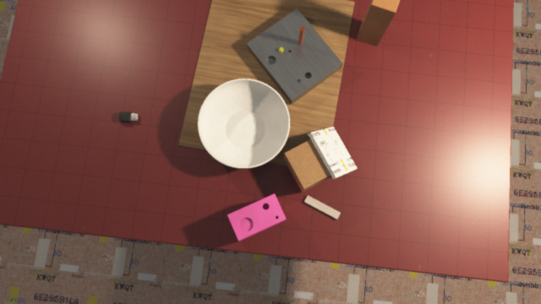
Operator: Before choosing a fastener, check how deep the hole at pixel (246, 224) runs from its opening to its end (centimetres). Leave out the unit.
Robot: 0.4
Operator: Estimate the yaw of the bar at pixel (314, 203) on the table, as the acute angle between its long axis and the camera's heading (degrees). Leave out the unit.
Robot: 63
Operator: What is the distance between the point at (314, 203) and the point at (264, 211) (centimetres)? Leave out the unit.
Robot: 9.7
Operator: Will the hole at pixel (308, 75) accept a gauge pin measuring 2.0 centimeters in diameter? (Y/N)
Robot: N
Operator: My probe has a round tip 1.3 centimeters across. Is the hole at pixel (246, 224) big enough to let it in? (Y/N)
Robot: Y
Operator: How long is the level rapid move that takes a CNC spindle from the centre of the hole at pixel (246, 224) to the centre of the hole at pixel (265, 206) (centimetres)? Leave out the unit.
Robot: 4.0
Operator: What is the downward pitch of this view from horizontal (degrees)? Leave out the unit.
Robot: 79
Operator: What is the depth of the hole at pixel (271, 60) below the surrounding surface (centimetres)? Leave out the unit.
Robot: 1.0
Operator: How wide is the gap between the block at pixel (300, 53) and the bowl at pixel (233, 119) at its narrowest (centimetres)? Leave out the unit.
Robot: 2.0
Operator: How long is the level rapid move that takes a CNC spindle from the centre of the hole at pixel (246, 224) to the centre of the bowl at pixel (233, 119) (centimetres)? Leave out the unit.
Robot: 16.2
